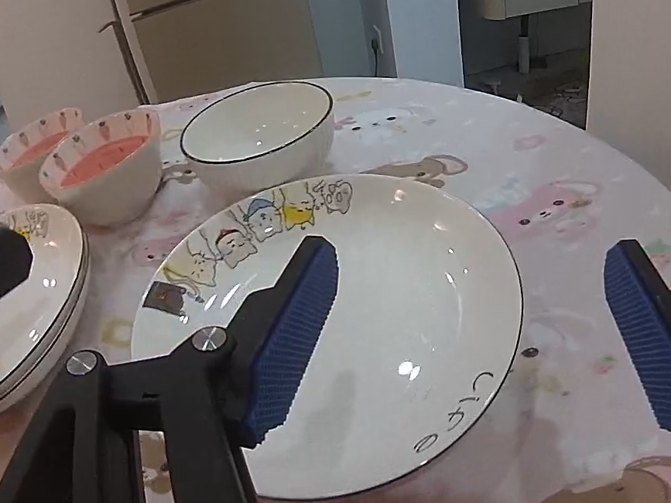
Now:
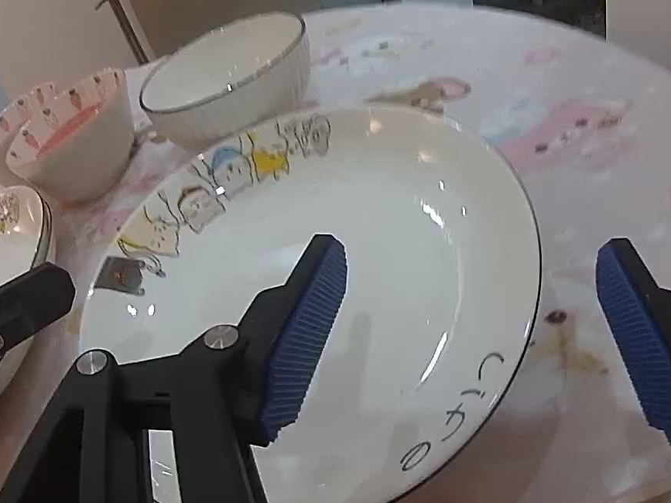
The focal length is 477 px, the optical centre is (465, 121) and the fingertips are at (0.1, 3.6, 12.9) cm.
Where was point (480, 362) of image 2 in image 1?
[474, 378]
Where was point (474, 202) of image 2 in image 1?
[471, 259]
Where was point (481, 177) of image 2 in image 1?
[476, 240]
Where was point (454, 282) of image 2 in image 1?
[455, 318]
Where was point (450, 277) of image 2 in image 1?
[451, 314]
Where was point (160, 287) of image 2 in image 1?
[199, 311]
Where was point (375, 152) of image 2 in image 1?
[390, 215]
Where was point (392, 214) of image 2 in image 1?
[403, 264]
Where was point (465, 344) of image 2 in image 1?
[462, 364]
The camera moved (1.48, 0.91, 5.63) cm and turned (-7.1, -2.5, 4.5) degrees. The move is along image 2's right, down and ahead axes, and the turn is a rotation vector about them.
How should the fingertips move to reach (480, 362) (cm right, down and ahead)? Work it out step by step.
Same point in image 1: (474, 378)
Lens distortion: too large to triangulate
Depth by eye ≈ 13.4 cm
Right of the camera ≈ 0.4 cm
Down from the camera ≈ 7.5 cm
From the fingertips = (right, down, depth) - fingertips = (0.4, 7.5, 13.4) - (0.1, 3.6, 12.9) = (0.3, 3.9, 0.5) cm
Is that point where the fingertips would close? no
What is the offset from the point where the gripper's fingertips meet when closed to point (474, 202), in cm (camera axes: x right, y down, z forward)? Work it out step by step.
Same point in image 1: (471, 259)
Lens distortion: small
Corrected for the turn = (471, 259) rotated by (7.1, 2.5, -4.5) degrees = (500, 195)
Shift in x = 500 - 474 = 26 px
Pixels from centre = 500 - 465 = 35 px
Depth = (focal length · move right - pixels from centre · move ahead) / shift = (477 · 1.48 - 35 · 5.63) / 26 = (705.96 - 197.05) / 26 = 508.91 / 26 = 19.6 cm
Right of the camera = (x - centre x) · depth / focal length = (474 - 465) · 19.6 / 477 = 0.4 cm
Down from the camera = (y - centre y) · depth / focal length = (202 - 121) · 19.6 / 477 = 3.3 cm
From the fingertips = (right, down, depth) - fingertips = (0.4, 3.3, 19.6) - (0.1, 3.6, 12.9) = (0.3, -0.3, 6.7) cm
Is that point where the fingertips would close? no
